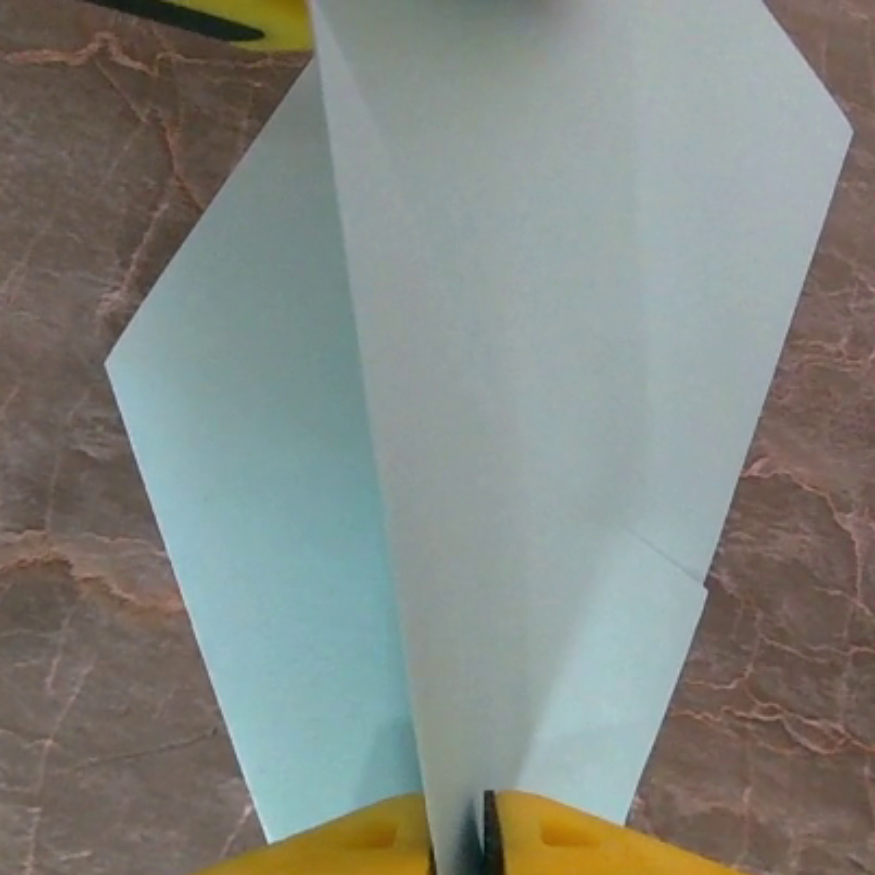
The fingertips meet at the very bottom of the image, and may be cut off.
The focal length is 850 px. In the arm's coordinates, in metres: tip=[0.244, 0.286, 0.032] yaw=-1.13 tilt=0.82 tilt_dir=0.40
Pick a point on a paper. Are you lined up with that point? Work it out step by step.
Paper: pixel (574, 189)
Where the gripper would land if it went straight down: (469, 833)
Offset right in the picture: about 0.018 m
Offset up in the picture: about 0.101 m
Picture right, in the arm's axes = (cos(yaw), sin(yaw)) = (cos(-1.13), sin(-1.13)) = (0.427, -0.904)
Picture up, in the arm's axes = (-sin(yaw), cos(yaw)) = (0.904, 0.427)
Move = offset right * picture right + offset up * picture up = 0.018 * (0.427, -0.904) + 0.101 * (0.904, 0.427) = (0.099, 0.027) m
New position = tip + move = (0.244, 0.286) + (0.099, 0.027) = (0.343, 0.313) m
Length of the move = sqrt(0.099^2 + 0.027^2) = 0.103 m
Lined up (within 0.02 m)? 0.103 >= 0.02, so no
